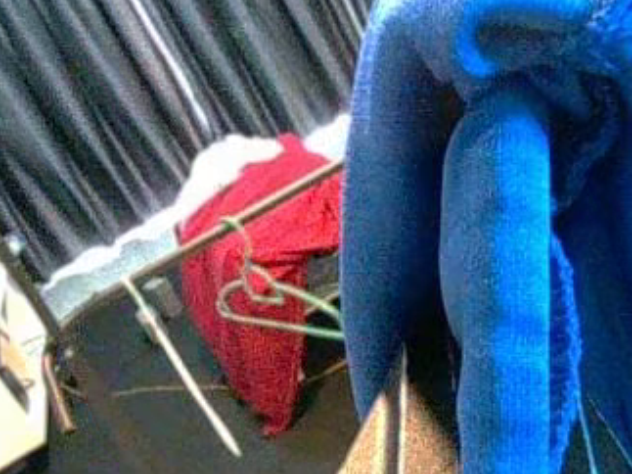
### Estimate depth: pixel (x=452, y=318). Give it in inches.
2.9in

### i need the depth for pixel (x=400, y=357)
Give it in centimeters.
8.7cm

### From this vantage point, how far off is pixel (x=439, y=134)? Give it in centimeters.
8.3cm

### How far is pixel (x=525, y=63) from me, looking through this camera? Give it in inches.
2.8in

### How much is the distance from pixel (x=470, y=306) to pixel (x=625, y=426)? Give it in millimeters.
42mm

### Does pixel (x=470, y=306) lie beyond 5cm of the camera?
yep

